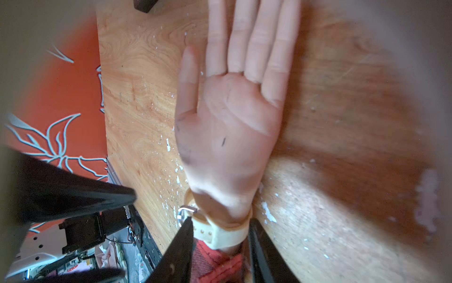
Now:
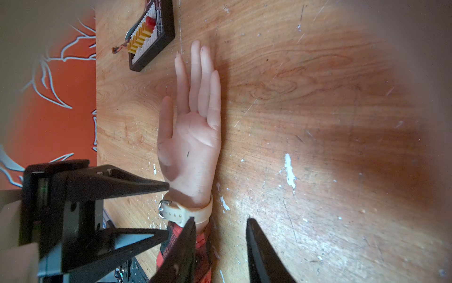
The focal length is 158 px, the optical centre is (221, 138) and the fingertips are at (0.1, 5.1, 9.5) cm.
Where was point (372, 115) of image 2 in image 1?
out of view
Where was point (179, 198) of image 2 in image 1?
[208, 205]
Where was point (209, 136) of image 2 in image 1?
[264, 118]
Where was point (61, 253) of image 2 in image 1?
out of view
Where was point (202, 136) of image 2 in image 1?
[251, 116]
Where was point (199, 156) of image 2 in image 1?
[244, 148]
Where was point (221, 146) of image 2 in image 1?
[279, 134]
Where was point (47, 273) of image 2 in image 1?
out of view
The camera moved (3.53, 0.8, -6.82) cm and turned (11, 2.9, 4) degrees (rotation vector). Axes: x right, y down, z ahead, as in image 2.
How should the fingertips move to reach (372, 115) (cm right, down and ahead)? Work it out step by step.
In image 1: out of view, so can't triangulate
Depth ≈ 10.6 cm
Right of the camera ≈ 10.2 cm
Down from the camera ≈ -1.4 cm
Offset = (right, down, depth) − fingertips = (10.2, -1.4, 10.6) − (0.1, 5.1, 9.5) = (10.1, -6.5, 1.1) cm
Between the fingers? no
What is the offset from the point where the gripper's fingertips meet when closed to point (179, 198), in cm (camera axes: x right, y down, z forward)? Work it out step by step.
In image 1: (208, 205)
Lens distortion: small
Without the rotation = (208, 205) rotated by (-11, -2.9, -4) degrees = (204, 246)
Parallax in y = 246 − 198 = 48 px
Pixels from centre = 246 − 138 = 108 px
Depth = (focal length × move down − pixels from centre × move ahead) ÷ parallax = (158 × 0.8 − 108 × (-6.82)) ÷ 48 = (126.4 − (-736.56)) ÷ 48 = 862.96 ÷ 48 = 18.0 cm
Right of the camera ≈ -4.7 cm
Down from the camera ≈ 6.4 cm
Offset = (right, down, depth) − fingertips = (-4.7, 6.4, 18.0) − (0.1, 5.1, 9.5) = (-4.8, 1.3, 8.5) cm
Between the fingers? no
